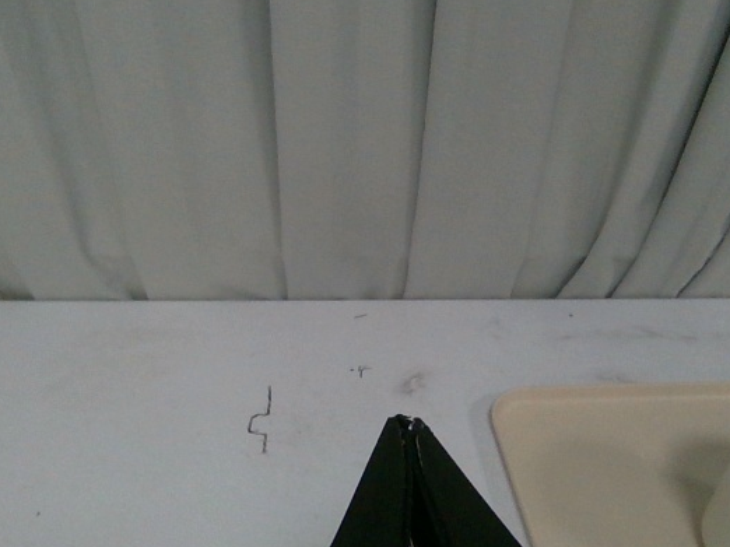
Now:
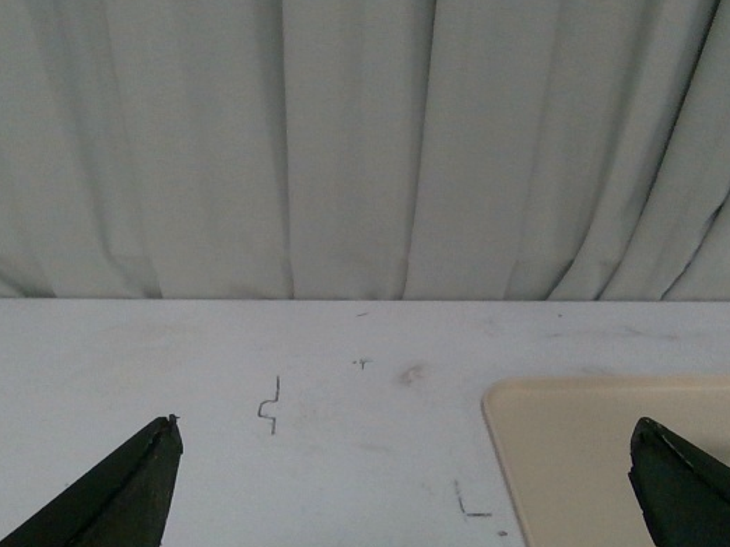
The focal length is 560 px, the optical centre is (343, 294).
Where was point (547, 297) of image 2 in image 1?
[557, 295]
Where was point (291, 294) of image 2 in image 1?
[284, 294]
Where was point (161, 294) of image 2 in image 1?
[146, 295]
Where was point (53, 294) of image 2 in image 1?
[30, 296]
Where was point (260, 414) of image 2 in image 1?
[250, 430]
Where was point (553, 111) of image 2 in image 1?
[566, 96]
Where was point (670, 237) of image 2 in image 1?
[690, 231]
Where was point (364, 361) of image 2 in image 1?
[362, 368]
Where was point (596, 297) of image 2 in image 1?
[609, 294]
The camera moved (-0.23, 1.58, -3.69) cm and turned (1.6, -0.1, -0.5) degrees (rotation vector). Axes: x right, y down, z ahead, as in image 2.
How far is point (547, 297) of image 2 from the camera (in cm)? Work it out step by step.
Same point in image 1: (557, 295)
Lens distortion: small
Corrected for the turn = (557, 295) rotated by (-1.6, 0.1, 0.5) degrees = (558, 313)
Parallax in y = 313 - 297 = 16 px
Pixels from centre = 313 - 294 = 19 px
Depth = (focal length · move down - pixels from centre · move ahead) / parallax = (560 · 1.58 - 19 · (-3.69)) / 16 = (884.8 - (-70.11)) / 16 = 954.91 / 16 = 59.7 cm
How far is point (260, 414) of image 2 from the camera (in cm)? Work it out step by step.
Same point in image 1: (250, 430)
Lens distortion: small
Corrected for the turn = (250, 430) rotated by (-1.6, 0.1, 0.5) degrees = (249, 446)
Parallax in y = 446 - 414 = 32 px
Pixels from centre = 446 - 294 = 152 px
Depth = (focal length · move down - pixels from centre · move ahead) / parallax = (560 · 1.58 - 152 · (-3.69)) / 32 = (884.8 - (-560.88)) / 32 = 1445.68 / 32 = 45.2 cm
